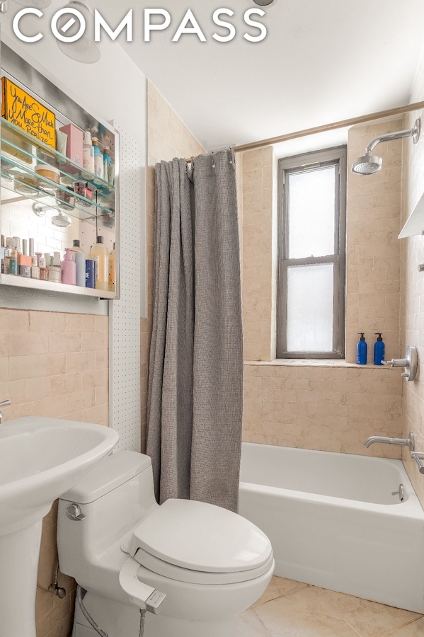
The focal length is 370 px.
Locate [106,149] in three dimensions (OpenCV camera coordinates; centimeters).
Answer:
(-47, -75, 163)

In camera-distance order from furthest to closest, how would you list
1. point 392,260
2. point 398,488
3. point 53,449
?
point 392,260 > point 398,488 > point 53,449

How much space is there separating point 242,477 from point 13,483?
211 centimetres

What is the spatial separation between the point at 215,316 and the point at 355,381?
3.82 feet

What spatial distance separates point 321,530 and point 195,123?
2515mm

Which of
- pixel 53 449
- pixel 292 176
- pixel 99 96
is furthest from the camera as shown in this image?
pixel 292 176

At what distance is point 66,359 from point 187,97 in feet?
5.62

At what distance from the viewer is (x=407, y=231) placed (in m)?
1.33

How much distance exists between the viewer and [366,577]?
167 centimetres

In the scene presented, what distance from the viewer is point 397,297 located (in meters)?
2.47

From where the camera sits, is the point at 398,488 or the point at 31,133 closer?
the point at 31,133

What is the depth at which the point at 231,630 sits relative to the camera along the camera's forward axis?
126 cm

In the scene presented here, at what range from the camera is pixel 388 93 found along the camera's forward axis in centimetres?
219

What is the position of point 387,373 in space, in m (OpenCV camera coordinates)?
(1.12, 0.35, 2.36)

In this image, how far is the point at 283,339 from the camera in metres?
3.01

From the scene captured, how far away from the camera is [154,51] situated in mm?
1813

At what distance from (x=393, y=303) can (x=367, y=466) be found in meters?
1.07

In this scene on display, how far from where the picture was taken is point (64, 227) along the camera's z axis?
1454 mm

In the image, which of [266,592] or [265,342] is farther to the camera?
[265,342]

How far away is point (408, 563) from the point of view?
1.62m

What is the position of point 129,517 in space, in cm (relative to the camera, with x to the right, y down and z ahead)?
(-33, 78, 144)

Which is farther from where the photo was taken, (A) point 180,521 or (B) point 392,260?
(B) point 392,260

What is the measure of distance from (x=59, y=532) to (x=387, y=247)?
2445mm
